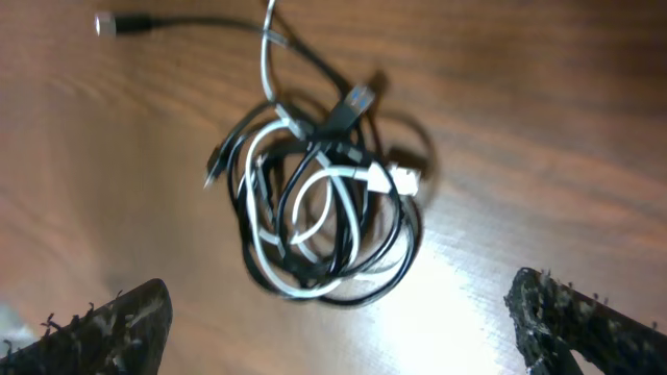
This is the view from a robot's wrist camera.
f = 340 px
Query: Say the depth of the surface at <329, 79>. Use centimetres. Round it. Just the number.
Result: 20
Query: Guess how far the surface at <589, 327> is from the lens. Use centimetres. Round it. Just the number.
Result: 7
Query: How far away does the surface at <581, 104> sit from the point where this was shot (centimetres)? Round it. Just the number.
Result: 14
Query: How far off is the surface at <248, 178> from the surface at <581, 104> (centimetres)? Round it. Just the number.
Result: 19
Query: If I'm looking through this camera, how far away is the surface at <560, 351> (centimetres)? Round it. Just the number.
Result: 8
Query: Say which is more distant from the camera: the surface at <248, 178> or the surface at <252, 292>.
Result: surface at <252, 292>
